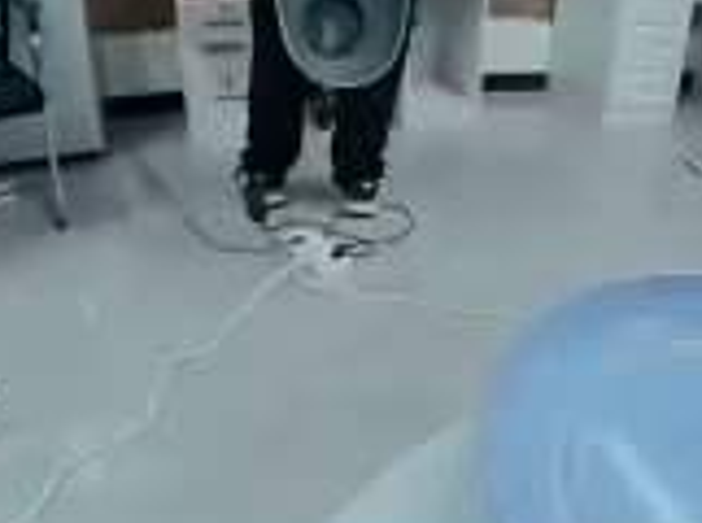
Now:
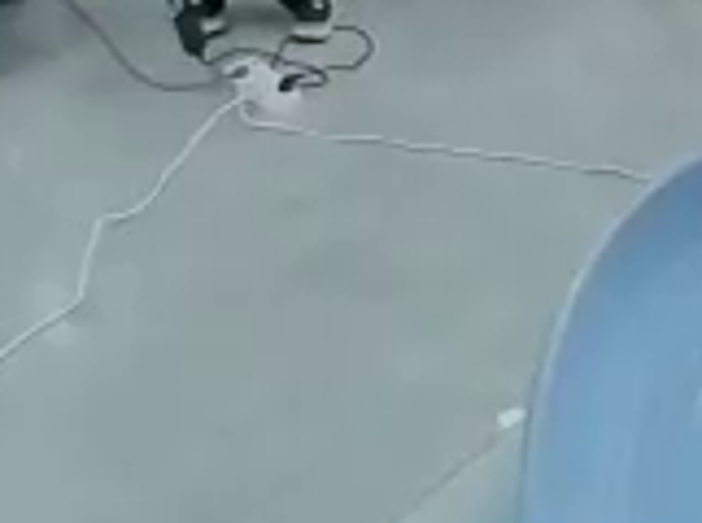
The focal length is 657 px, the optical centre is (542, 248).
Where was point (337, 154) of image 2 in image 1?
[380, 314]
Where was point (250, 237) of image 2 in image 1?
[301, 380]
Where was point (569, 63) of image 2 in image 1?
[587, 239]
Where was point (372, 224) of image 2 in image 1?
[409, 374]
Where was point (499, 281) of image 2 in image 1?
hidden
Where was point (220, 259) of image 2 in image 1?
[274, 397]
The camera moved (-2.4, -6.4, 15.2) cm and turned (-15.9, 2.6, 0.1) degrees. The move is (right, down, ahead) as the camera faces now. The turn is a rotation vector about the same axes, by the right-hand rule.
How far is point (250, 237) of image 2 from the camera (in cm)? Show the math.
Same point in image 1: (301, 380)
Lens distortion: too large to triangulate
Estimated depth ~ 107.5 cm
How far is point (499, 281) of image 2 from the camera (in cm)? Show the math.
Same point in image 1: hidden, so can't triangulate
Estimated depth ~ 108.9 cm
